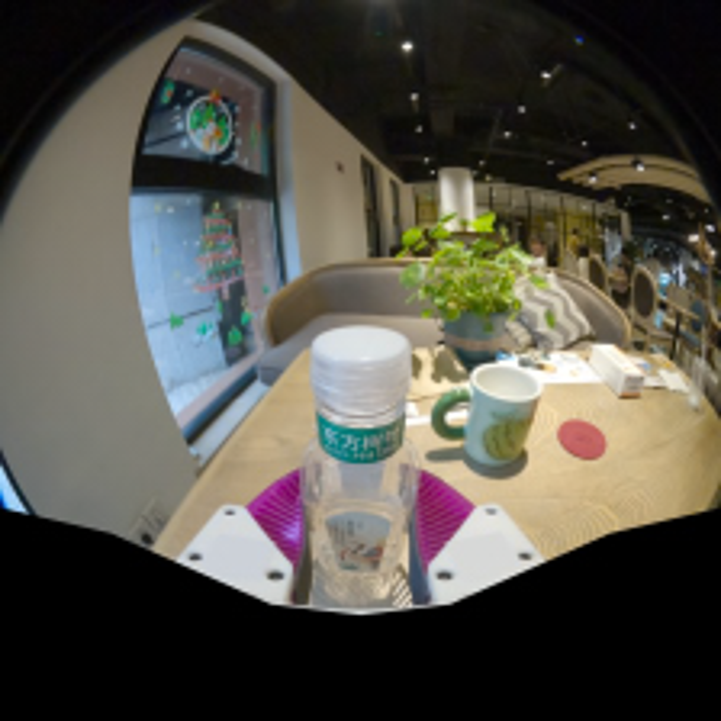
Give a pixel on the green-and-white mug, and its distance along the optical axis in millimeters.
494,410, 262 mm
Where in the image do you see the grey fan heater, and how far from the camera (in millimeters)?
I don't see any grey fan heater in this image.
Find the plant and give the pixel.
471,284
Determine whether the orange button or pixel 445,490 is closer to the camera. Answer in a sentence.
This photo doesn't show any orange button.
